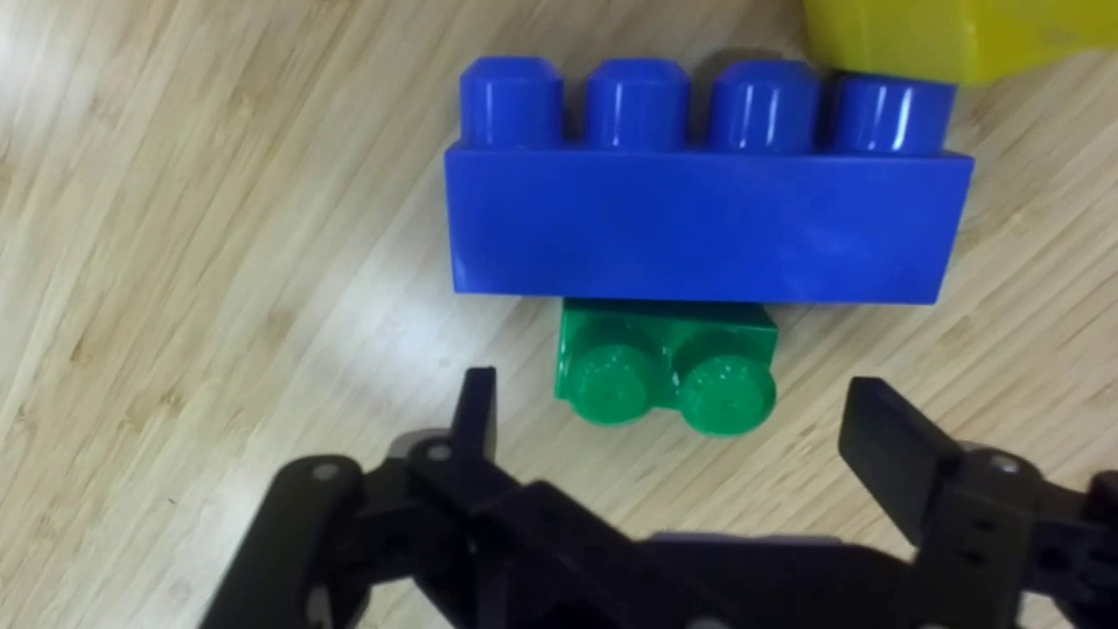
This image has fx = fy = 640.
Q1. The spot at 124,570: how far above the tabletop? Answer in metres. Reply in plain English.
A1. It's 0.000 m up.

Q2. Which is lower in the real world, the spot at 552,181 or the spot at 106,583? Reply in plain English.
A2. It's the spot at 106,583.

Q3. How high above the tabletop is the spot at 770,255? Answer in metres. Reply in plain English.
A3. It's 0.031 m up.

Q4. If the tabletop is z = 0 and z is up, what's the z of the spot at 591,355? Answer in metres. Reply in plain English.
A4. Its height is 0.036 m.

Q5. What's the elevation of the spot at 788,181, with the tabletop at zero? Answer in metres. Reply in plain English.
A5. It's 0.031 m up.

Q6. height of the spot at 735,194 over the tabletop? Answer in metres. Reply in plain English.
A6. Its height is 0.031 m.

